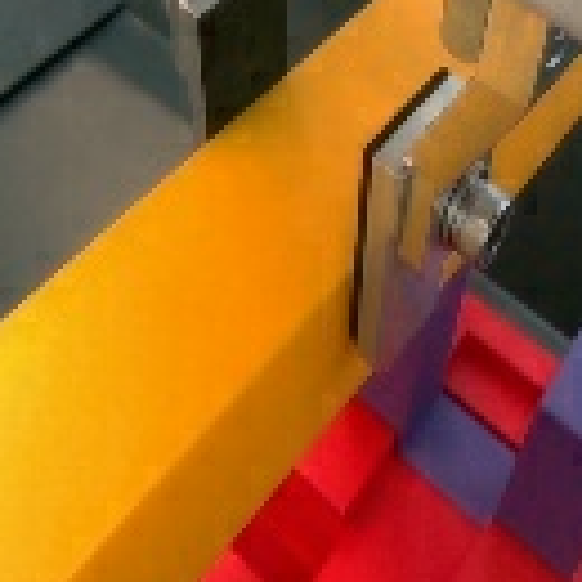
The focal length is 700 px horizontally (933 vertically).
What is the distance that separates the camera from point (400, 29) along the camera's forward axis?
161 millimetres

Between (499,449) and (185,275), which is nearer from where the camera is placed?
(185,275)

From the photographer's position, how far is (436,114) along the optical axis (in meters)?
0.115

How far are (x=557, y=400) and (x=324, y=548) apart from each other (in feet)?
0.337

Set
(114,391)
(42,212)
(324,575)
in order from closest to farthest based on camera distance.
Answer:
(114,391) < (324,575) < (42,212)

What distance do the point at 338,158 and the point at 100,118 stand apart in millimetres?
337

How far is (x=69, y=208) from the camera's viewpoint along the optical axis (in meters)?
0.405

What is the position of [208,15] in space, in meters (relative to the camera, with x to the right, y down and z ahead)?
(-0.015, -0.038, 0.133)

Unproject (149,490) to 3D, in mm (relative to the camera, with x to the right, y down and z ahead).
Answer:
(-21, 22, 102)

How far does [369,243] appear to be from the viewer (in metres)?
0.116

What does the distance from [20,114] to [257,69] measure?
1.133 ft

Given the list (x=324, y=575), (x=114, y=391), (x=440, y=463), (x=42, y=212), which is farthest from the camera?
(x=42, y=212)

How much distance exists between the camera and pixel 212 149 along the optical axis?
140mm

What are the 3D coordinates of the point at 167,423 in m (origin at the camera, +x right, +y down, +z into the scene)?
(-0.019, 0.015, 0.108)

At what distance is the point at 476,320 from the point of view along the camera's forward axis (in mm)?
295

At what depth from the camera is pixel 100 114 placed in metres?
0.446

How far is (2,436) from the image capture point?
105 millimetres

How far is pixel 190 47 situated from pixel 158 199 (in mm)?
23

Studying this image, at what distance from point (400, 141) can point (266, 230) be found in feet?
0.097

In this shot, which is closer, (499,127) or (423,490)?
(499,127)

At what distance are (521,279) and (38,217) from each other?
0.267 meters

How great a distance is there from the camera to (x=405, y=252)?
4.54 inches

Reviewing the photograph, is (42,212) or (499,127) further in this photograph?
(42,212)
